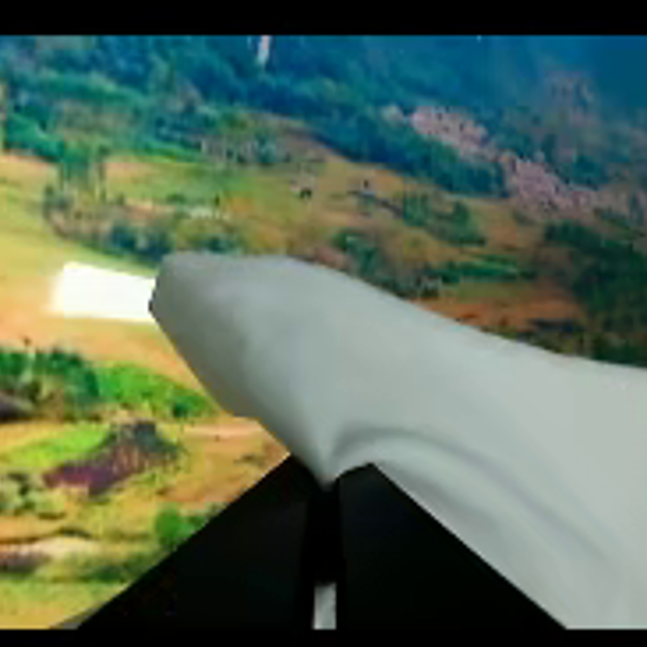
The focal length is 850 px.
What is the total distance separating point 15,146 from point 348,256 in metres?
0.12

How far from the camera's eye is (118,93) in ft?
0.94

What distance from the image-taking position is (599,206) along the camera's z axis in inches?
15.04

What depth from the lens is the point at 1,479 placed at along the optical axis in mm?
263

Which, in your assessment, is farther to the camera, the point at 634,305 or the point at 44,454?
the point at 634,305

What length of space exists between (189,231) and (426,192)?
3.96 inches

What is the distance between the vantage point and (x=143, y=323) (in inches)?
11.26

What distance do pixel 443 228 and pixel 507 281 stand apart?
0.04 m

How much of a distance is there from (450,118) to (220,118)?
0.326 ft

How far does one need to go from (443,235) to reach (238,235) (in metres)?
0.09

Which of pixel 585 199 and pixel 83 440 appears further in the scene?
pixel 585 199

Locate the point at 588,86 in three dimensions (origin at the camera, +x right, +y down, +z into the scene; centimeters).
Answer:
(11.8, -10.6, 38.2)

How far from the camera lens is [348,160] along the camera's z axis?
325mm

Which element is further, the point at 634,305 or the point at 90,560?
the point at 634,305

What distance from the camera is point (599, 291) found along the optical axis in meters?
0.38

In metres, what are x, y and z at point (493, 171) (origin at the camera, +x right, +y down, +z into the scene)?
(0.071, -0.063, 0.356)

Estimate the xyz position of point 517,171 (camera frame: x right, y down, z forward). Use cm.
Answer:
(8.2, -6.4, 36.2)

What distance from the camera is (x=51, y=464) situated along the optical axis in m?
0.27

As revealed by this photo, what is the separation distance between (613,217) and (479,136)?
8.0 cm

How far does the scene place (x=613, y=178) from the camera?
387 millimetres

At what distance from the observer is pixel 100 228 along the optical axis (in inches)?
11.07
